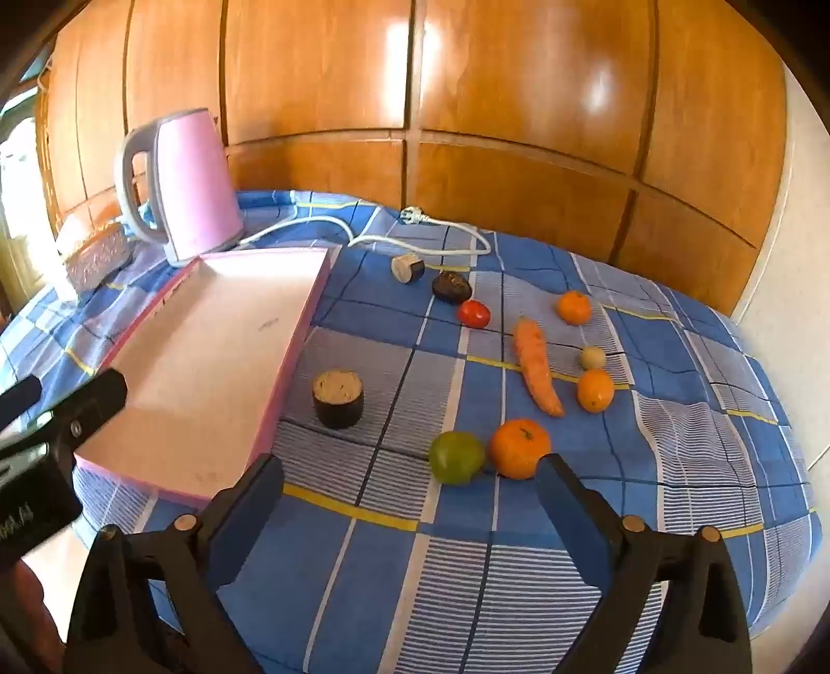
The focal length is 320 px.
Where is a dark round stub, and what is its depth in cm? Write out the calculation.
Position in the image: (335, 389)
Opposite edges: (334, 369), (342, 428)
Apparent span = sqrt((342 - 334)^2 + (428 - 369)^2) = 60 px
Actual span: about 4.0 cm
Depth = focal length * actual span / apparent span = 320 * 4.0 / 60 = 21.3 cm
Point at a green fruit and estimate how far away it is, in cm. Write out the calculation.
Position in the image: (456, 452)
Opposite edges: (428, 458), (485, 458)
Apparent span = 485 - 428 = 57 px
Actual span: about 3.3 cm
Depth = focal length * actual span / apparent span = 320 * 3.3 / 57 = 18.5 cm
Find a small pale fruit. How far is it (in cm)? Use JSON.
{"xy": [592, 359], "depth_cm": 26.2}
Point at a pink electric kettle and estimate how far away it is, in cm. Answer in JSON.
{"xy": [197, 216], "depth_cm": 35.0}
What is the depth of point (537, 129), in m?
0.367
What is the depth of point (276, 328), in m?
0.279
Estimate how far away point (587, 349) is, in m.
0.268
